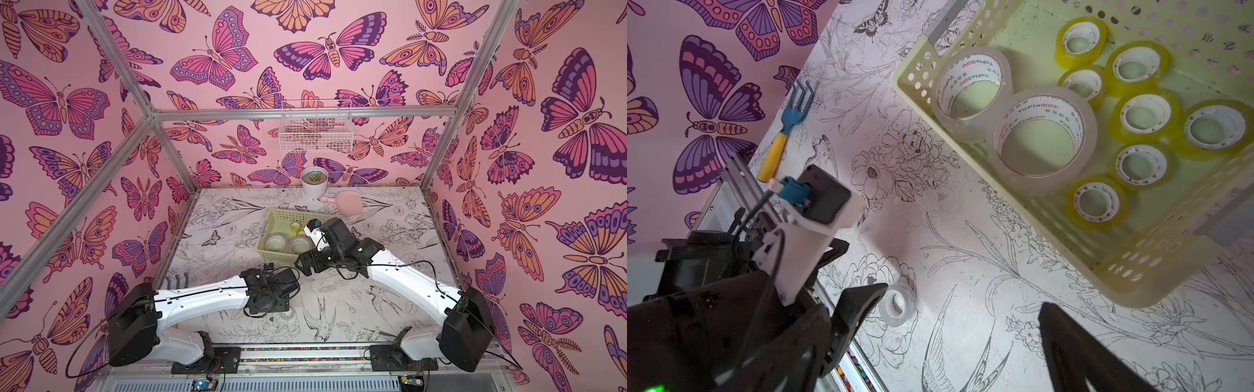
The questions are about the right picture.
Input: How far back from the lens is the storage box at (1135, 271)?
a: 0.16 m
b: 0.24 m
Output: a
Input: How far back from the lens is the garden fork at (784, 132)?
a: 0.46 m
b: 1.62 m
c: 0.86 m
d: 0.24 m
Output: a
Input: How far back from the lens is the spot at (1141, 91)?
a: 0.06 m
b: 0.11 m
c: 0.03 m
d: 0.21 m
Output: d
Input: How far back from the lens is the spot at (1165, 307)?
a: 0.12 m
b: 0.05 m
c: 0.08 m
d: 0.19 m
Output: d
